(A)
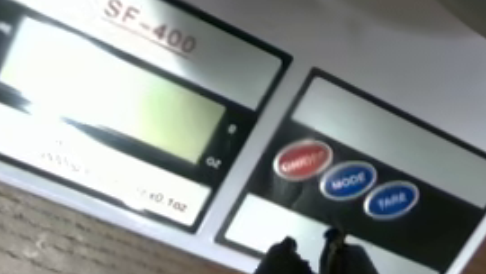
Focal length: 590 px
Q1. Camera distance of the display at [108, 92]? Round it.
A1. 15 centimeters

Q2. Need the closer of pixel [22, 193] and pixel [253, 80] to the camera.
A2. pixel [253, 80]

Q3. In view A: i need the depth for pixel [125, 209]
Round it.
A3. 16 centimeters

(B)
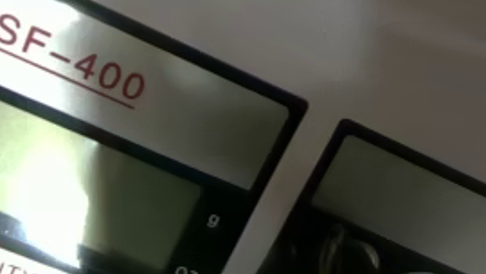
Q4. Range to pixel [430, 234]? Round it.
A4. 9 centimeters

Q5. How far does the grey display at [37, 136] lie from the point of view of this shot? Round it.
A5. 9 centimeters

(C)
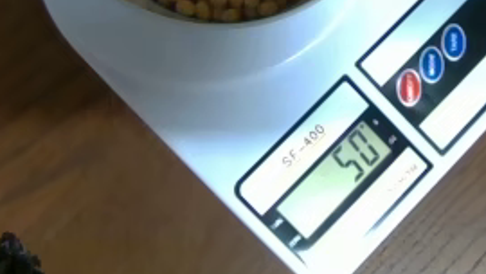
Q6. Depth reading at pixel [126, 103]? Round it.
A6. 27 centimeters

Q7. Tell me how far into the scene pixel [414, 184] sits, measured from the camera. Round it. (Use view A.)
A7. 16 centimeters

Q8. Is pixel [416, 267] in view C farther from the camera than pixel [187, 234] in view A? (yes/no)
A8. yes

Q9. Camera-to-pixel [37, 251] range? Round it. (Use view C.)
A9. 27 centimeters

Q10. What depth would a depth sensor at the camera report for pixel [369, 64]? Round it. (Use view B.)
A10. 9 centimeters

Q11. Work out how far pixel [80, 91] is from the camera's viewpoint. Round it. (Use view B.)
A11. 9 centimeters

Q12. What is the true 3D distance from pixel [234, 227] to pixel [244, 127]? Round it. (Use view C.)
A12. 5 centimeters

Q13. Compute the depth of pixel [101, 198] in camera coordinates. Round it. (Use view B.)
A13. 9 centimeters

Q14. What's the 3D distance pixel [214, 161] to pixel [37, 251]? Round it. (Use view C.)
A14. 9 centimeters

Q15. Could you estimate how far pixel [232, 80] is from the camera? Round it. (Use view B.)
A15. 9 centimeters

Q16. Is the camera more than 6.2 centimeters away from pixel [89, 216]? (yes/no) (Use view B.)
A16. yes

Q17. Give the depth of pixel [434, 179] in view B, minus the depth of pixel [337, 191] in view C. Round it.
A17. -16 centimeters

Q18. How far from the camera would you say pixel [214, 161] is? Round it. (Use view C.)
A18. 24 centimeters

